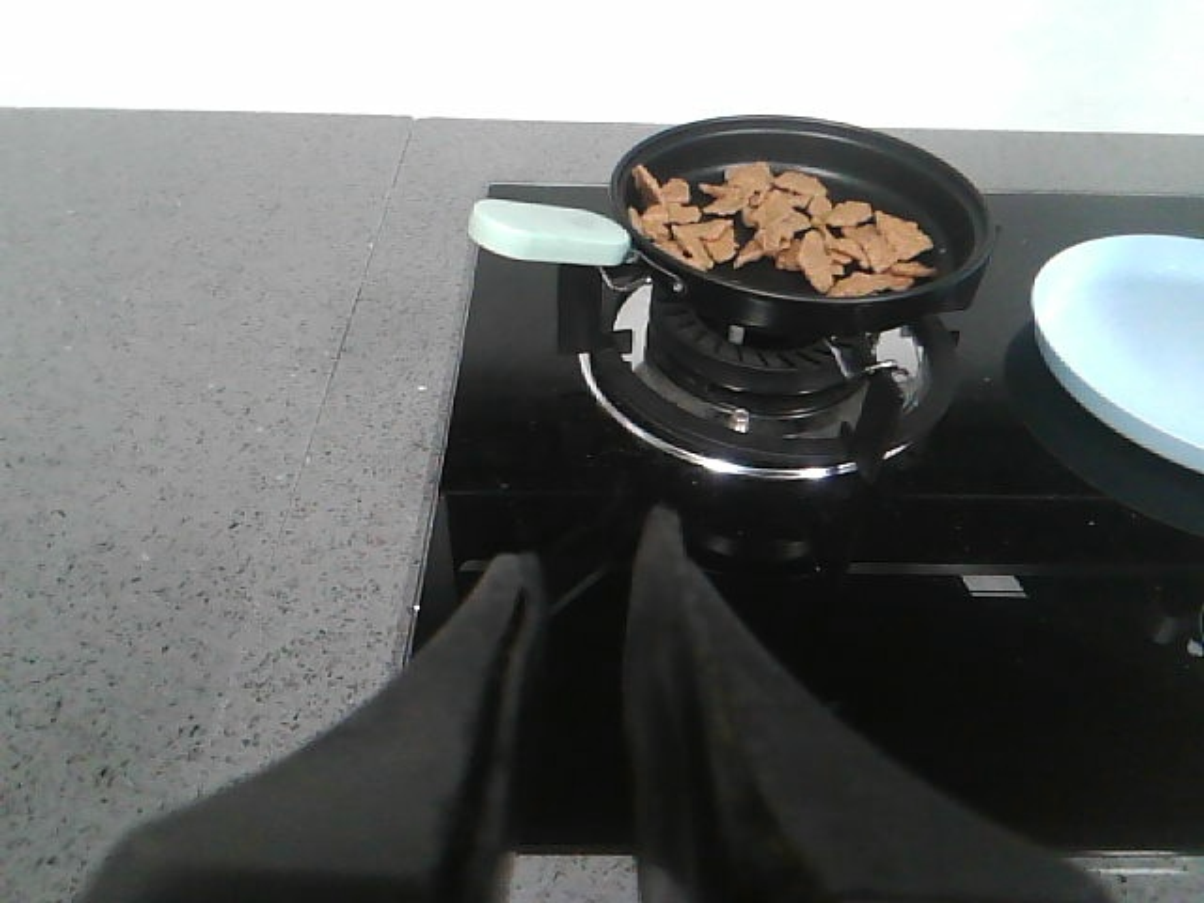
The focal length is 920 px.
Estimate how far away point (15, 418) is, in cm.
41.9
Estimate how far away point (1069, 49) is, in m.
0.642
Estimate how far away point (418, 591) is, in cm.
34.8
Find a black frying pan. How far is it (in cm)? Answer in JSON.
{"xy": [943, 283], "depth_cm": 35.4}
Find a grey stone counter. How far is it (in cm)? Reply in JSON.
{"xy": [207, 435], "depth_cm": 41.5}
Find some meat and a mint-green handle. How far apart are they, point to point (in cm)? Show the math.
Meat: pixel (791, 211), depth ≈ 42.2 cm
Mint-green handle: pixel (550, 230), depth ≈ 32.5 cm
Gap across the image ≈ 10.8 cm
Depth gap = 42.2 - 32.5 = 9.7 cm
Distance = √(gap across the image² + depth gap²) = √(10.8² + 9.7²) = 14.5 cm
